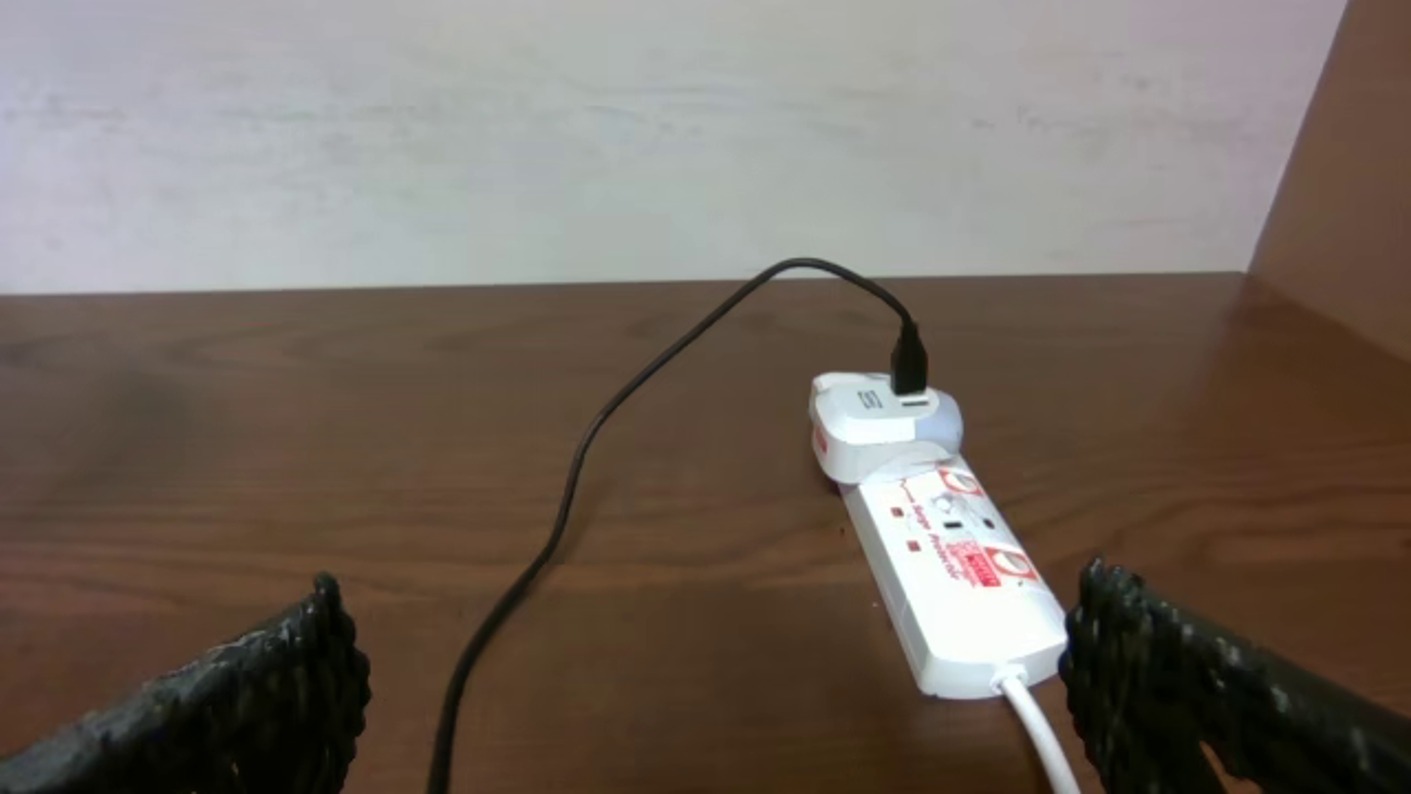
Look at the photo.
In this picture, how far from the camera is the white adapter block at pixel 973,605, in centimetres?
Around 27.5 cm.

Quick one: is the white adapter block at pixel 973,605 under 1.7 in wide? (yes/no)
No.

